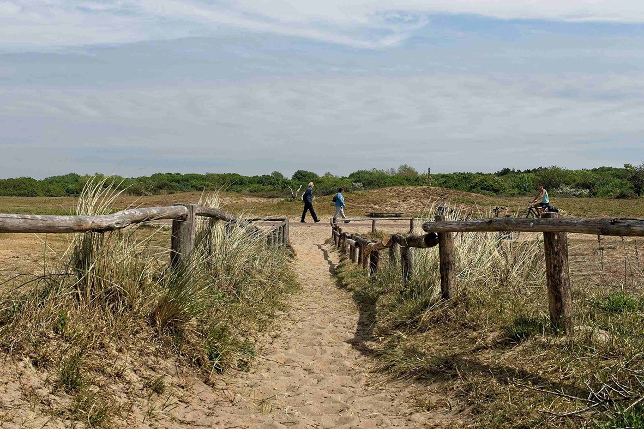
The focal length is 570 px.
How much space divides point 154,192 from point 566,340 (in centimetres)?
4605

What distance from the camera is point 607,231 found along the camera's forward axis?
166 inches

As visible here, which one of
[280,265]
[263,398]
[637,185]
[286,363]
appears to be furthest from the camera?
[637,185]

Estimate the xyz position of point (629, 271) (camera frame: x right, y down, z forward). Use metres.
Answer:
(5.96, 1.11, 11.15)

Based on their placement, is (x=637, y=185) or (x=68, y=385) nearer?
(x=68, y=385)

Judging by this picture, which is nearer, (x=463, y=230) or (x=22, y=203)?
(x=463, y=230)

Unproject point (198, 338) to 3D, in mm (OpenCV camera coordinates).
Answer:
(-1131, 1136, 5273)

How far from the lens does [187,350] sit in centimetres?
500

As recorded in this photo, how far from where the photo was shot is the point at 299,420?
4.43 metres

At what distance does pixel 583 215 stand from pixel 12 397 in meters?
28.4

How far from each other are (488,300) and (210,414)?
3185mm

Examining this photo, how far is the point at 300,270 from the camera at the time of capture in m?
12.9

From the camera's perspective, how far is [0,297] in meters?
4.23

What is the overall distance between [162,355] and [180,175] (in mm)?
62131

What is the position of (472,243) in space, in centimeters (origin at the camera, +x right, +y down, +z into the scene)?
(213, 42, 812)

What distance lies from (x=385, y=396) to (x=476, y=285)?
7.44 feet

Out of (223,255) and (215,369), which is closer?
(215,369)

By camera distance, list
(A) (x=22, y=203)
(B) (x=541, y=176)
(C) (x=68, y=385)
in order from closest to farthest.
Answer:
(C) (x=68, y=385), (A) (x=22, y=203), (B) (x=541, y=176)

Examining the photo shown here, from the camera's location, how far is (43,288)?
14.9 feet

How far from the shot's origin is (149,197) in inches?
1575

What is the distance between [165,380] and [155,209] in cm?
171

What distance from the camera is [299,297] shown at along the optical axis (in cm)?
930

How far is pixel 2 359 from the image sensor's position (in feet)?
12.1
